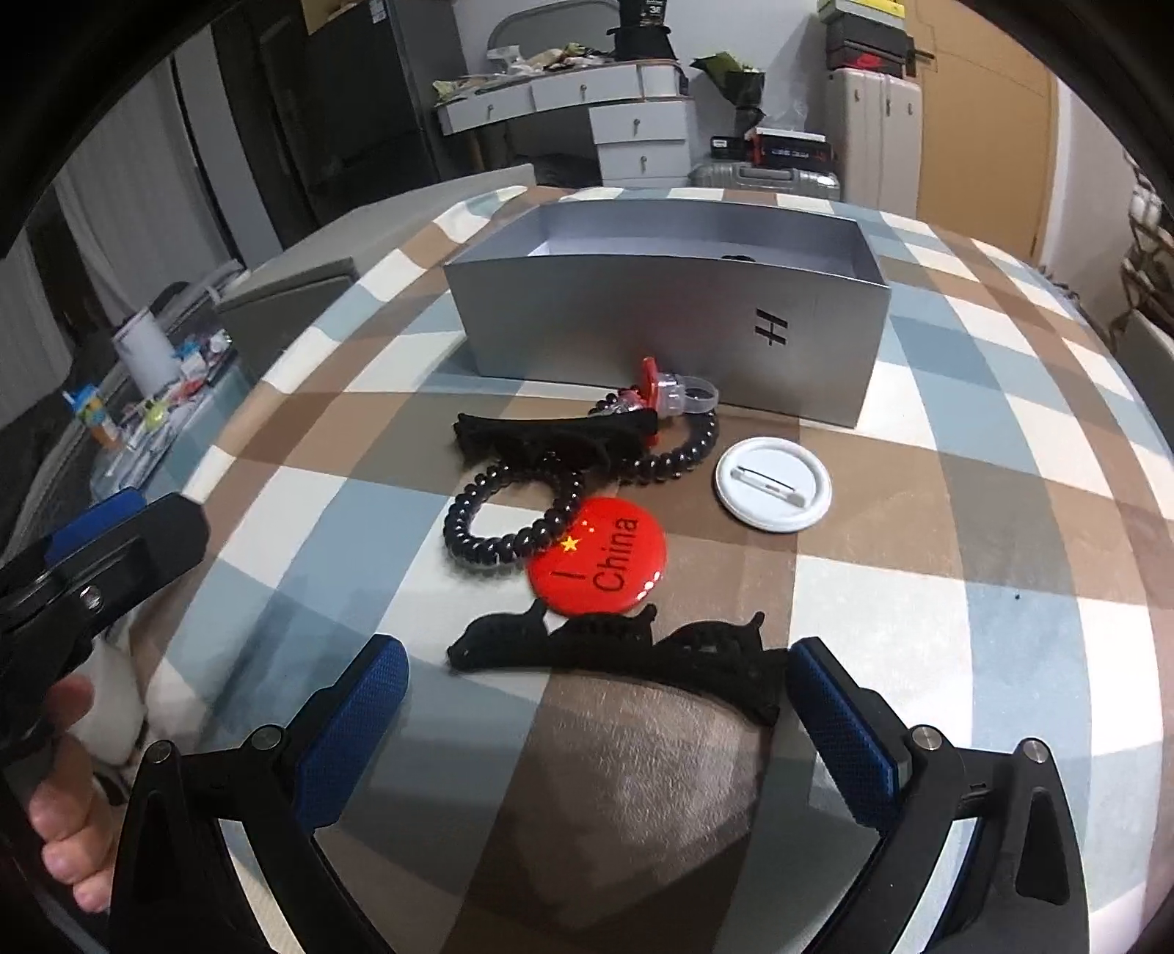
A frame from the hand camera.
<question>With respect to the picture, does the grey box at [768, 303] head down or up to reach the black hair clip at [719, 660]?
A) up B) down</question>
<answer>B)</answer>
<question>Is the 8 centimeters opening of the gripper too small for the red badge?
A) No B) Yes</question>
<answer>A)</answer>
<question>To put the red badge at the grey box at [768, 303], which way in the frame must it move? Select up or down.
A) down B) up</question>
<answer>B)</answer>
